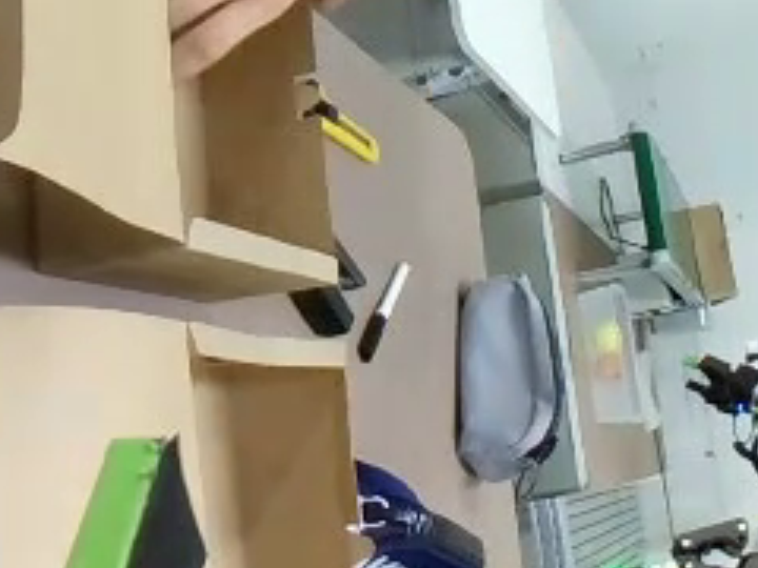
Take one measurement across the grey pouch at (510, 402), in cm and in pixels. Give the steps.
Physical size ≈ 20.8 cm
Opposite edges: (510, 279), (510, 478)
Size in pixels = 478 − 279 = 199 px
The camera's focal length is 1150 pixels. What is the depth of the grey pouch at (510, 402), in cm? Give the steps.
Distance from the camera = focal length × physical size / size in pixels = 1150 × 20.8 / 199 = 120.2 cm
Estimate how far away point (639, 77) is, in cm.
403.6
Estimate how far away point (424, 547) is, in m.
0.81
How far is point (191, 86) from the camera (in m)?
0.72
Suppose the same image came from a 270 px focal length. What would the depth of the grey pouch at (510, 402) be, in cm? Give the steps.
Distance from the camera = focal length × physical size / size in pixels = 270 × 20.8 / 199 = 28.2 cm
